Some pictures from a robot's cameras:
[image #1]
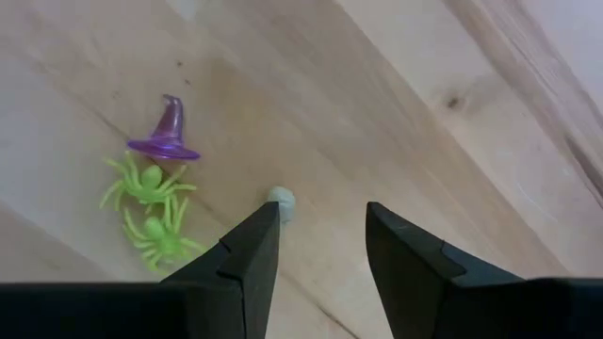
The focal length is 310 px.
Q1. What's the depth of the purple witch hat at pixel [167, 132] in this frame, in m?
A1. 0.111 m

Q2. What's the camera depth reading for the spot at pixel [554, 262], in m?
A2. 0.152 m

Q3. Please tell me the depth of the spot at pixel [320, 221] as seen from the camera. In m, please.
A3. 0.128 m

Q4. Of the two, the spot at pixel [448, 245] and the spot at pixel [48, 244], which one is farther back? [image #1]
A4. the spot at pixel [48, 244]

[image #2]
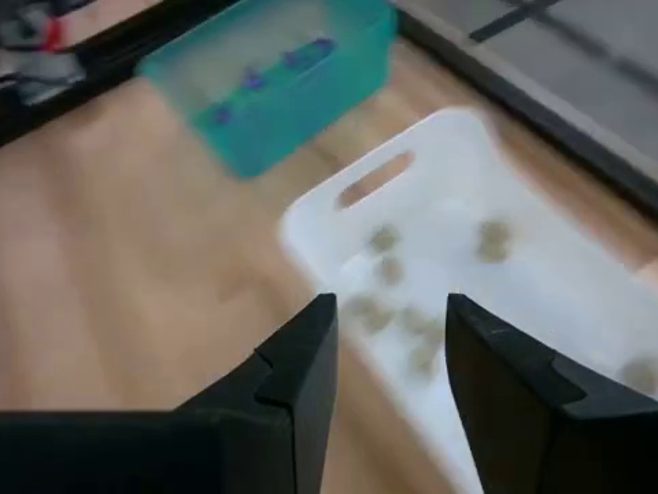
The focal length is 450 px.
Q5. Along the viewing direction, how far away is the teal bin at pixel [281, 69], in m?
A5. 0.437 m

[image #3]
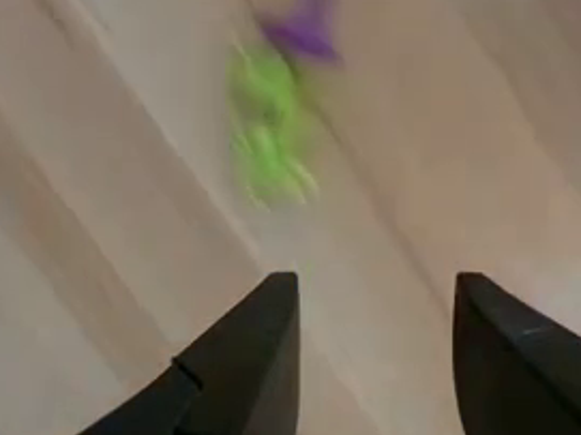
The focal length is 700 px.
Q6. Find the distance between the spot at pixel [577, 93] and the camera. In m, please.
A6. 0.171 m

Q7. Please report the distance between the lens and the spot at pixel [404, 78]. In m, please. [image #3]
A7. 0.183 m

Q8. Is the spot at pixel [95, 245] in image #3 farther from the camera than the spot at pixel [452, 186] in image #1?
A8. yep

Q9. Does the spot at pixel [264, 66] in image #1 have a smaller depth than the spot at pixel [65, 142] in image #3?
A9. yep

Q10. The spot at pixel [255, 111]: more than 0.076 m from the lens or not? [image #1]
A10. yep

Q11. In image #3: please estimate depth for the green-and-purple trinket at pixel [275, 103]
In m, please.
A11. 0.189 m

